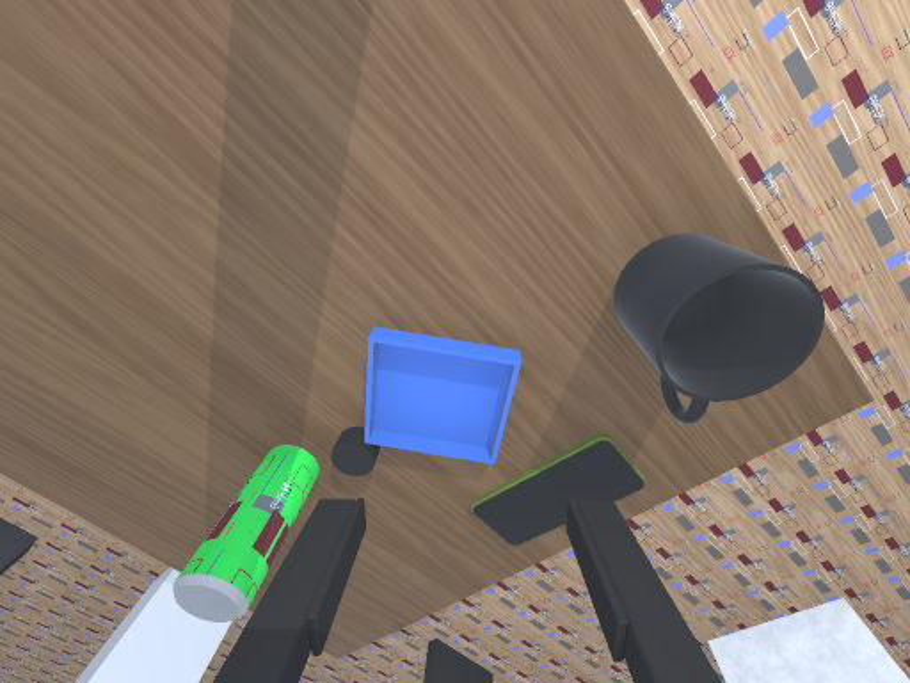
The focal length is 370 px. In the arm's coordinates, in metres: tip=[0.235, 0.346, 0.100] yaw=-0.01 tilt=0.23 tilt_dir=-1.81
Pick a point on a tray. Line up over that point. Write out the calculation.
Tray: pixel (438, 393)
Going straight down, the gripper lands at: (477, 313)
Offset right in the picture ≈ -0.033 m
Offset up in the picture ≈ -0.075 m
Picture right, in the arm's axes = (cos(yaw), sin(yaw)) = (cos(-0.01), sin(-0.01)) = (1.000, -0.010)
Picture up, in the arm's axes = (-sin(yaw), cos(yaw)) = (0.010, 1.000)
Move = offset right × picture right + offset up × picture up = -0.033 × (1.000, -0.010) + (-0.075) × (0.010, 1.000) = (-0.034, -0.075) m
Target = tip + move = (0.235, 0.346) + (-0.034, -0.075) = (0.201, 0.271) m
Distance to move = √((-0.034)² + (-0.075)²) = 0.082 m
Lined up before the move (within 0.02 m)? 0.082 ≥ 0.02, so no
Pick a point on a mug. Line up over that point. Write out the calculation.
Mug: pixel (718, 322)
Going straight down, the gripper lands at: (477, 313)
Offset right in the picture ≈ 0.173 m
Offset up in the picture ≈ 0.000 m
Picture right, in the arm's axes = (cos(yaw), sin(yaw)) = (cos(-0.01), sin(-0.01)) = (1.000, -0.010)
Picture up, in the arm's axes = (-sin(yaw), cos(yaw)) = (0.010, 1.000)
Move = offset right × picture right + offset up × picture up = 0.173 × (1.000, -0.010) + 0.000 × (0.010, 1.000) = (0.173, -0.002) m
Target = tip + move = (0.235, 0.346) + (0.173, -0.002) = (0.408, 0.344) m
Distance to move = √(0.173² + (-0.002)²) = 0.173 m
Lined up before the move (within 0.02 m)? 0.173 ≥ 0.02, so no
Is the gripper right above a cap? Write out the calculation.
Cap: pixel (354, 452)
Going straight down, the gripper lands at: (477, 313)
Offset right in the picture ≈ -0.109 m
Offset up in the picture ≈ -0.127 m
Picture right, in the arm's axes = (cos(yaw), sin(yaw)) = (cos(-0.01), sin(-0.01)) = (1.000, -0.010)
Picture up, in the arm's axes = (-sin(yaw), cos(yaw)) = (0.010, 1.000)
Move = offset right × picture right + offset up × picture up = -0.109 × (1.000, -0.010) + (-0.127) × (0.010, 1.000) = (-0.110, -0.126) m
Target = tip + move = (0.235, 0.346) + (-0.110, -0.126) = (0.125, 0.220) m
Distance to move = √((-0.110)² + (-0.126)²) = 0.167 m
Lined up (within 0.02 m)? 0.167 ≥ 0.02, so no
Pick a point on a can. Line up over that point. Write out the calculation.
Can: pixel (247, 538)
Going straight down, the gripper lands at: (477, 313)
Offset right in the picture ≈ -0.169 m
Offset up in the picture ≈ -0.144 m
Picture right, in the arm's axes = (cos(yaw), sin(yaw)) = (cos(-0.01), sin(-0.01)) = (1.000, -0.010)
Picture up, in the arm's axes = (-sin(yaw), cos(yaw)) = (0.010, 1.000)
Move = offset right × picture right + offset up × picture up = -0.169 × (1.000, -0.010) + (-0.144) × (0.010, 1.000) = (-0.170, -0.142) m
Target = tip + move = (0.235, 0.346) + (-0.170, -0.142) = (0.065, 0.204) m
Distance to move = √((-0.170)² + (-0.142)²) = 0.222 m
Lined up before the move (within 0.02 m)? 0.222 ≥ 0.02, so no
